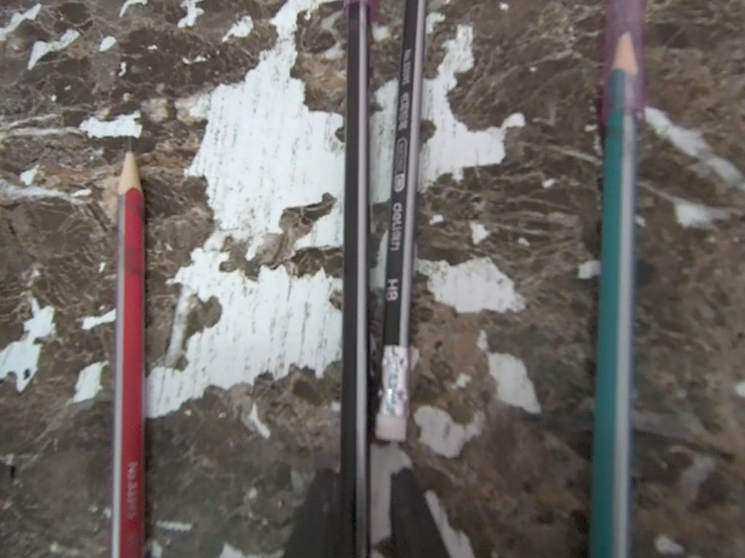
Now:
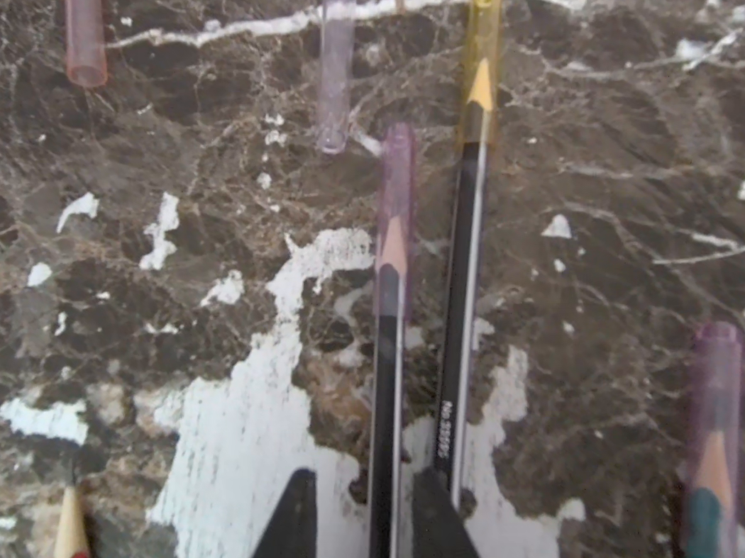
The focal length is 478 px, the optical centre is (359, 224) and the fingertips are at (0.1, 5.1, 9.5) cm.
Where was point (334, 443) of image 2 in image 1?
[323, 108]
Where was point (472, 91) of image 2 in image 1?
out of view
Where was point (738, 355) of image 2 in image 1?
out of view
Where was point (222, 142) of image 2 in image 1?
out of view
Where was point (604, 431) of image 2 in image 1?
[537, 66]
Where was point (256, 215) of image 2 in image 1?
out of view
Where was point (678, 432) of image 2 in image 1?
[599, 57]
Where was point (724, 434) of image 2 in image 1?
[630, 33]
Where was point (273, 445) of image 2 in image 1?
[277, 116]
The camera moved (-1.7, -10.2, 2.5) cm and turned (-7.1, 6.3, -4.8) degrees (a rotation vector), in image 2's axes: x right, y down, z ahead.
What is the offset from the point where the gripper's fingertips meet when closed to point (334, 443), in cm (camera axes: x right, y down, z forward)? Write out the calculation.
In image 1: (323, 108)
Lens distortion: small
Corrected for the turn = (323, 108) rotated by (7.1, -6.3, 4.8) degrees = (280, 36)
Shift in y = 36 - 443 = -407 px
Pixels from centre = 36 - 224 = -188 px
Depth = (focal length · move down - pixels from centre · move ahead) / shift = (478 · (-10.2) - (-188) · 2.5) / (-407) = (-4875.6 - (-470)) / (-407) = -4405.6 / (-407) = 10.8 cm
Right of the camera ≈ -0.5 cm
Down from the camera ≈ 4.6 cm
Offset = (right, down, depth) - fingertips = (-0.5, 4.6, 10.8) - (0.1, 5.1, 9.5) = (-0.6, -0.5, 1.3) cm
Between the fingers? maybe
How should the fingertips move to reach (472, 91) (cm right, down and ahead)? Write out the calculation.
In image 1: out of view, so can't triangulate
Estimated depth ≈ 12.7 cm
Right of the camera ≈ 3.0 cm
Down from the camera ≈ -3.3 cm
Offset = (right, down, depth) - fingertips = (3.0, -3.3, 12.7) - (0.1, 5.1, 9.5) = (2.9, -8.4, 3.2) cm
Between the fingers? no
